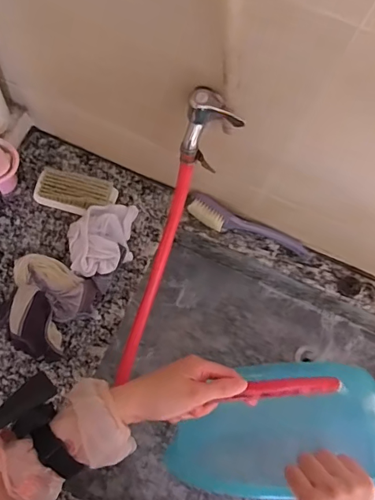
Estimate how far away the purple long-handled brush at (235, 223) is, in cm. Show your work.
Edge pixels: (188, 198), (307, 257)
Actual span across the view ≈ 22.6 cm
Span in the image = √((307 − 188)² + (257 − 198)²) = 133 px
Focal length ≈ 450 px
Depth = focal length × actual span ÷ span in the image = 450 × 22.6 ÷ 133 = 76.5 cm
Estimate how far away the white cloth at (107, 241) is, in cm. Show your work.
Edge pixels: (102, 206), (102, 275)
Actual span across the view ≈ 11.4 cm
Span in the image = 275 − 206 = 69 px
Depth = focal length × actual span ÷ span in the image = 450 × 11.4 ÷ 69 = 74.3 cm
